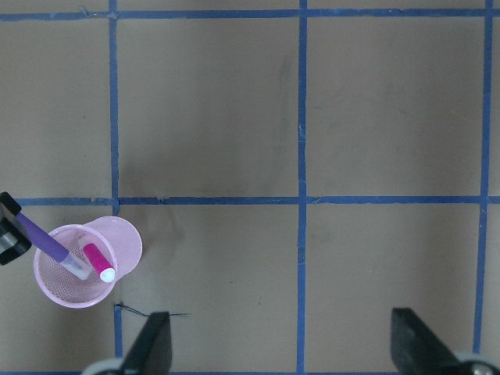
(1) Determine how far the end effector tips are from the pink pen seen at (105,269).
Solution: approx. 26.8cm
(2) Should the jaws be shifted right to match up with the purple pen seen at (41,238)? Return a boolean.
Solution: false
